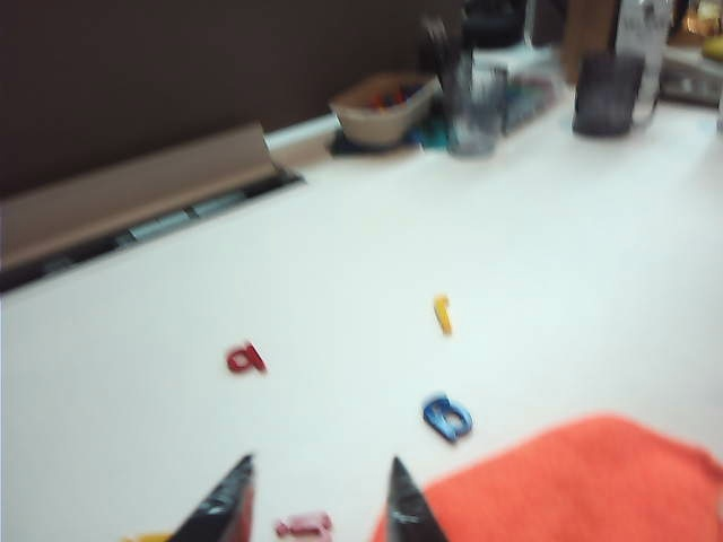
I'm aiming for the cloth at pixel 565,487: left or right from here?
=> right
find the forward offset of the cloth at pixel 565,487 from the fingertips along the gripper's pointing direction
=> approximately 10.8 centimetres
